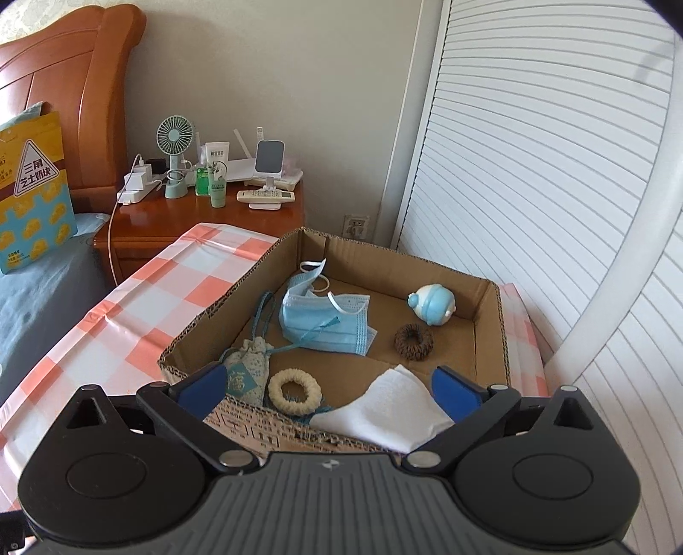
The distance from the patterned sachet seen at (x=248, y=372) to the brown scrunchie seen at (x=413, y=336) is 181 mm.
The cream scrunchie seen at (x=295, y=391) and the point at (x=196, y=112) sit about 886 mm from each other.
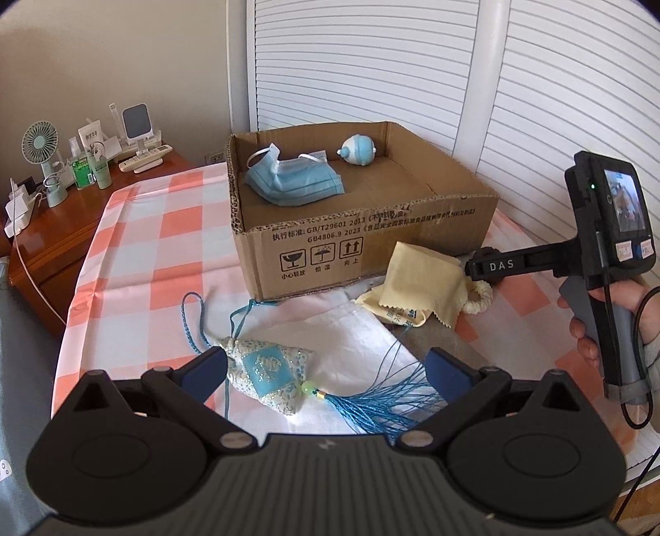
The distance from the cardboard box seen at (x=371, y=243) to the white scrunchie seen at (x=484, y=301) is 120 mm.
The yellow cloth seen at (x=421, y=285) and the white fabric sheet seen at (x=330, y=330) sit about 80 mm from each other.
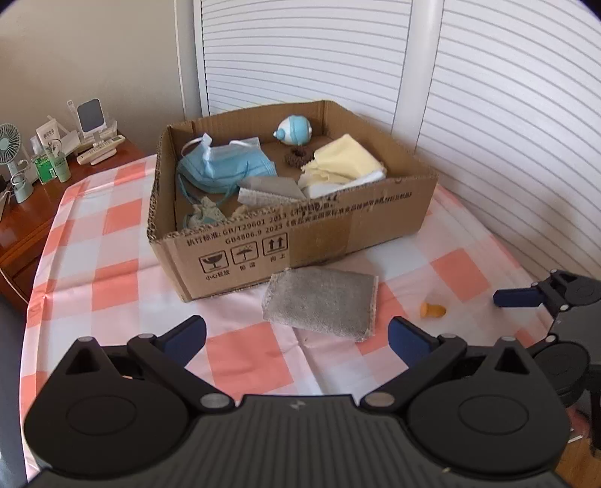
The distance from the dark scrunchie seen at (x=298, y=156) to the blue-white toy seen at (x=294, y=131) is 39 mm.
The grey fabric pouch seen at (x=321, y=301) and the cardboard box seen at (x=352, y=233) sit about 68 mm from each other.
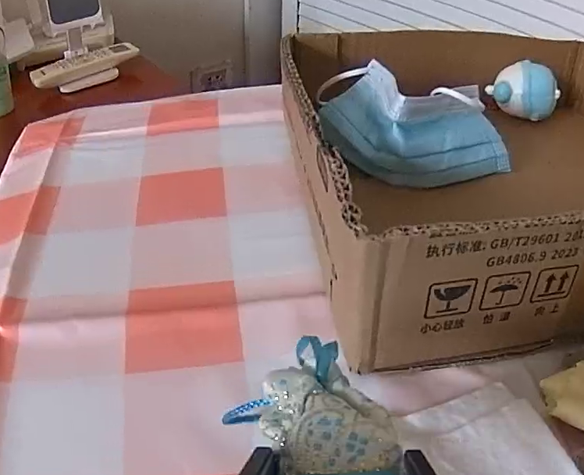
The distance from the point at (x=571, y=299) to the point at (x=474, y=427) is 74 mm.
The point at (x=358, y=43) and the point at (x=461, y=105) sit about 117 mm from each other.
